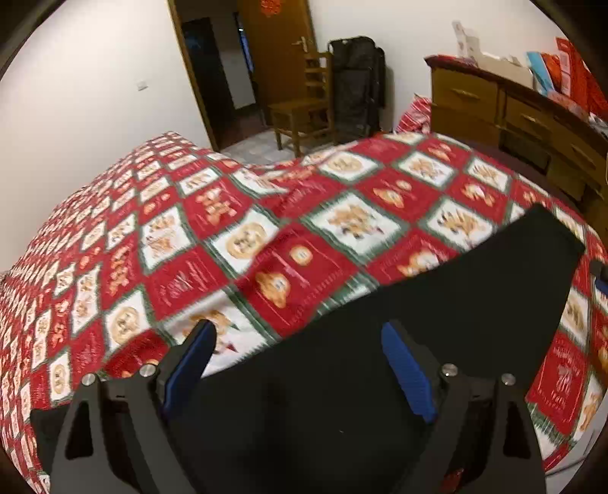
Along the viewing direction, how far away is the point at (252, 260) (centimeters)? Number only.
23
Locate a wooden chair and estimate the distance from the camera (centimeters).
(304, 110), 145 cm
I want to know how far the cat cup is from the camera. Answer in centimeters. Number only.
Can't see any cat cup.
